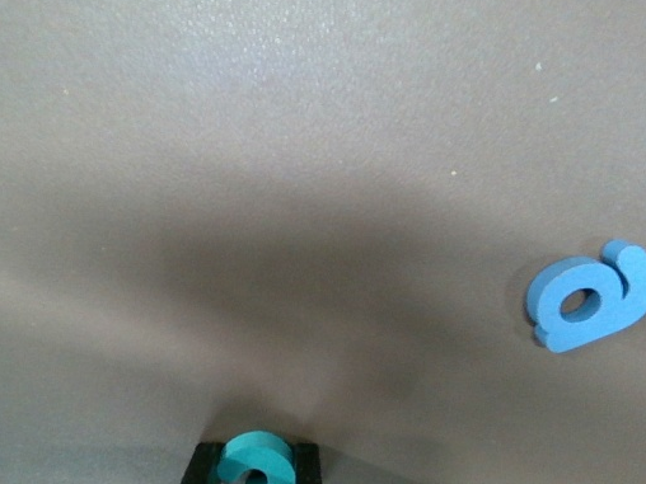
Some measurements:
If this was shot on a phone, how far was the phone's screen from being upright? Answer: about 77 deg
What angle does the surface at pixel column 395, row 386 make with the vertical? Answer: about 90 deg
